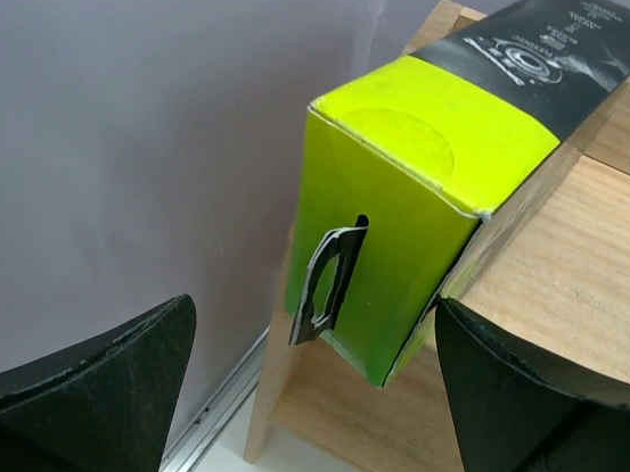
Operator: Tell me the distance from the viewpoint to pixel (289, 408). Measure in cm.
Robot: About 37.2 cm.
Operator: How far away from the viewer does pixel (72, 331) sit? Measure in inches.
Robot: Its depth is about 9.1 in.
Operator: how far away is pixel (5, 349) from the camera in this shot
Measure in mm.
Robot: Close to 196 mm.
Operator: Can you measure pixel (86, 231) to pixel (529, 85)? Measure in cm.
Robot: Looks like 18.5 cm.
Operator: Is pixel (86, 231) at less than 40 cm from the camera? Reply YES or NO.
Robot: YES.
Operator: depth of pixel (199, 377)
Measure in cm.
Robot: Its depth is about 48.0 cm.
